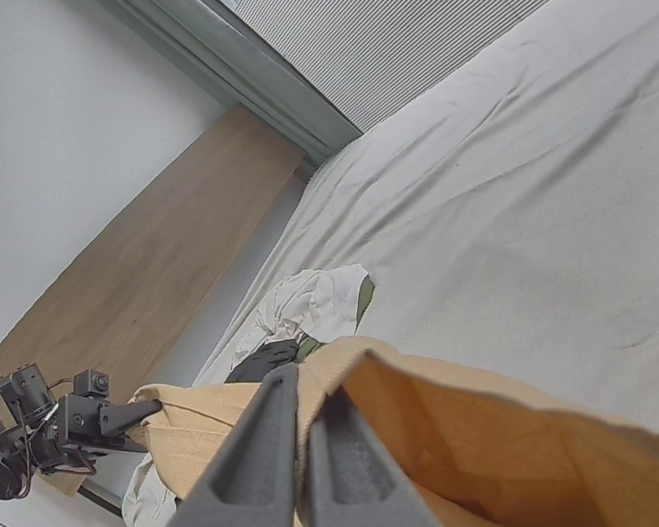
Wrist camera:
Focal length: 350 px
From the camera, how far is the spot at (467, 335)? It's roughly 0.392 m from the lens.
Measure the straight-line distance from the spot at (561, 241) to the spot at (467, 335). Roughly 0.149 m in a straight line.
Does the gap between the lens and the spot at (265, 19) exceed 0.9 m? Yes.
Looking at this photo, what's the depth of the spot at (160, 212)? Roughly 1.063 m.
